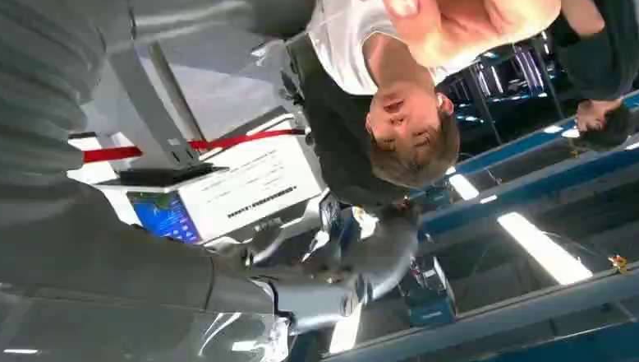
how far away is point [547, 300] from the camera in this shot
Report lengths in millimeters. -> 2153 mm
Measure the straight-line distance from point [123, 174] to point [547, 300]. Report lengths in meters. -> 2.428 m
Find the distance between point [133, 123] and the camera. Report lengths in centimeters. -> 131.1 cm
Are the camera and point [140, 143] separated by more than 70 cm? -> yes
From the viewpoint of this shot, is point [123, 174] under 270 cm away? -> yes
